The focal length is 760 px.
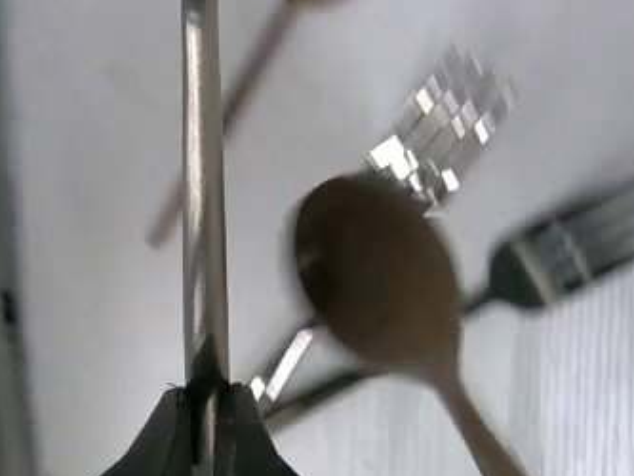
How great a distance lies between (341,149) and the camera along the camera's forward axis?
0.246 meters

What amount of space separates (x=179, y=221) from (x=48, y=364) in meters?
0.076

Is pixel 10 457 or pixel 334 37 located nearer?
pixel 334 37

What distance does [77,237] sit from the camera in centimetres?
26.1

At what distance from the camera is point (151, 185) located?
25.5 cm

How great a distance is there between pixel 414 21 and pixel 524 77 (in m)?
0.037

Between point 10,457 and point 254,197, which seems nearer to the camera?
point 254,197

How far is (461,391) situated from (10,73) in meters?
0.188

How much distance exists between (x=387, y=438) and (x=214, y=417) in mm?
142

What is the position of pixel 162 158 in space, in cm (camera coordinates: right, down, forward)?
(-5.2, -2.6, 25.4)

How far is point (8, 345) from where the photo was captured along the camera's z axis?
0.268m

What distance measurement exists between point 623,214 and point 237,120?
4.82 inches

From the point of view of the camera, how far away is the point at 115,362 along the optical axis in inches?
10.35

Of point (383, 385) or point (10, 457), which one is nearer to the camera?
point (383, 385)

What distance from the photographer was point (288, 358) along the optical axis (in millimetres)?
254

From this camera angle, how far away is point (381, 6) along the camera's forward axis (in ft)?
0.791

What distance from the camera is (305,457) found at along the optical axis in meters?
0.256

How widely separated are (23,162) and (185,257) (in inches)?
2.76

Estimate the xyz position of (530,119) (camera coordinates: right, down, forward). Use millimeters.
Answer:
(63, -35, 238)

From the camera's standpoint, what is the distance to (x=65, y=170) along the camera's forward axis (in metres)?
0.259

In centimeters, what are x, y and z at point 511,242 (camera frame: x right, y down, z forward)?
(6.0, 0.2, 24.1)
